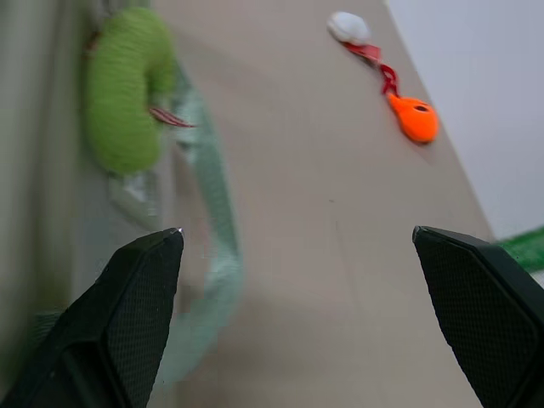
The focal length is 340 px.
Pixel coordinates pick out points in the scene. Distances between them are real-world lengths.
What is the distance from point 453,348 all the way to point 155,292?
0.072 m

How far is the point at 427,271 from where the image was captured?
95 mm

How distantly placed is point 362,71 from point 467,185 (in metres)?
0.273

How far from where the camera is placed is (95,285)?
0.217 feet

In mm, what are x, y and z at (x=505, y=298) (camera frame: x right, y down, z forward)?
(45, 18, 63)

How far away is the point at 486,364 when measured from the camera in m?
0.069

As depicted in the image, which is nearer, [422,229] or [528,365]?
[528,365]

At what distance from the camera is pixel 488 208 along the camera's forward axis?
1.919 feet

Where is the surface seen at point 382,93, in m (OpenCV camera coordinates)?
(0.190, -0.186, 0.560)

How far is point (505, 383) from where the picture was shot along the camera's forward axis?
0.064 metres

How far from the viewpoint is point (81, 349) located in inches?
2.22

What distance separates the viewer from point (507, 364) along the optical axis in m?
0.063

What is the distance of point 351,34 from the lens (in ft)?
1.754

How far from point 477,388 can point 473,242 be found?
0.103 ft

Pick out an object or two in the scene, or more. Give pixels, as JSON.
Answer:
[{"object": "green plush keychain", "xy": [122, 89]}]

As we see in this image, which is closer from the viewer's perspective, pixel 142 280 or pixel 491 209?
pixel 142 280

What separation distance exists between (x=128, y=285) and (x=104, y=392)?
1.9 cm

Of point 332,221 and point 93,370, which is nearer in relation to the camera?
point 93,370
